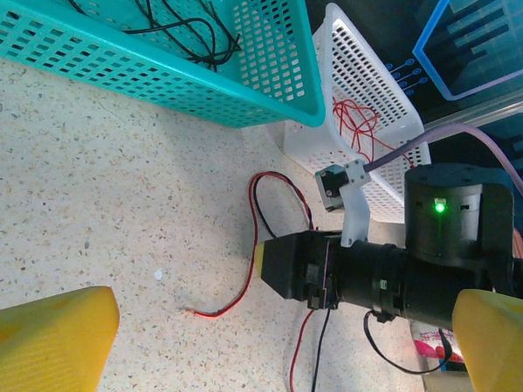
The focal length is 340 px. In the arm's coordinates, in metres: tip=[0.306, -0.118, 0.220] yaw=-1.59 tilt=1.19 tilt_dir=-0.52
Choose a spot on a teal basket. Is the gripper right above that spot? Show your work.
Teal basket: pixel (175, 70)
Where the gripper would land: (31, 333)
Offset right in the image ≈ 0.006 m
Offset up in the image ≈ 0.161 m
Image right, in the arm's axes = (cos(yaw), sin(yaw)) = (cos(-1.59), sin(-1.59)) = (-0.019, -1.000)
Image up, in the arm's axes = (-sin(yaw), cos(yaw)) = (1.000, -0.019)
Move = offset right × image right + offset up × image up = 0.006 × (-0.019, -1.000) + 0.161 × (1.000, -0.019) = (0.161, -0.009) m
Goal = tip + move = (0.306, -0.118) + (0.161, -0.009) = (0.467, -0.127) m
Distance to move = √(0.161² + (-0.009)²) = 0.161 m
Lined up (within 0.02 m)? 0.161 ≥ 0.02, so no
